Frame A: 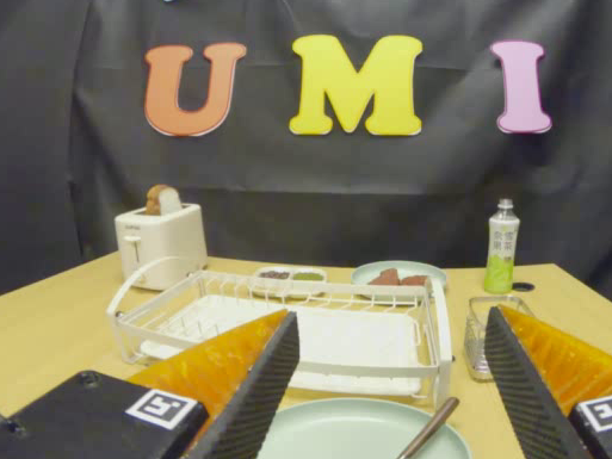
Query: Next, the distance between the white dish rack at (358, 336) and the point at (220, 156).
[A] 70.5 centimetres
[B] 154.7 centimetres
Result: A
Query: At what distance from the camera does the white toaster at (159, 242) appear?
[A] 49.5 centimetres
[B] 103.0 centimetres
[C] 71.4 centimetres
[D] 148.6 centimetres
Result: C
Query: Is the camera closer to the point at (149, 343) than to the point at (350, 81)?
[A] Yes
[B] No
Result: A
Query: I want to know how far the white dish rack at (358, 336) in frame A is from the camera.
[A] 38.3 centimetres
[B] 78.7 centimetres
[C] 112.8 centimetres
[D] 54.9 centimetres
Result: D
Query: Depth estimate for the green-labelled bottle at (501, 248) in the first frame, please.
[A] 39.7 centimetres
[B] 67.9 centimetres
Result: B
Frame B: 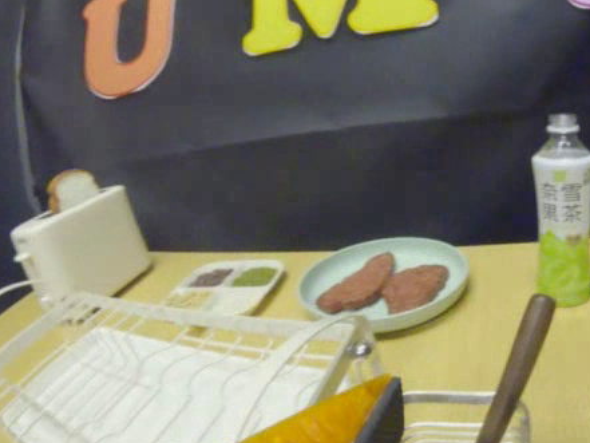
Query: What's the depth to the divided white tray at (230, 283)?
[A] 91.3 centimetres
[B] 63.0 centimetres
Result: B
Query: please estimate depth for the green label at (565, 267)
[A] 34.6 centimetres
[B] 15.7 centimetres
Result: A
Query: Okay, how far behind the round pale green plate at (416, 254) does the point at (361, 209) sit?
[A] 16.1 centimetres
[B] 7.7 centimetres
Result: A
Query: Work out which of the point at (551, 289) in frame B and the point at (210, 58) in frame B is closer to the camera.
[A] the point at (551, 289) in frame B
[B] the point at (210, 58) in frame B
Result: A
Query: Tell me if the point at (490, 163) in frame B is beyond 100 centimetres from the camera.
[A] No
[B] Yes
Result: A
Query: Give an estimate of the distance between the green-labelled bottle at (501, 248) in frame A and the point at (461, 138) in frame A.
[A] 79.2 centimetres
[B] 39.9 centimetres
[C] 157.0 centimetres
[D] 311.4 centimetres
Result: B
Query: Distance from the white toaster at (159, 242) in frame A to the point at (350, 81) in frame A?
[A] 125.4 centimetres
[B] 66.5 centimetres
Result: B
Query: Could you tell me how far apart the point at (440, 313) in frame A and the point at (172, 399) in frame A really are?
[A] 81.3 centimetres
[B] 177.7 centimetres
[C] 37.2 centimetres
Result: C
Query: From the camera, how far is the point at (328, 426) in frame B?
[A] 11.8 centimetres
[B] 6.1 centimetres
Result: A
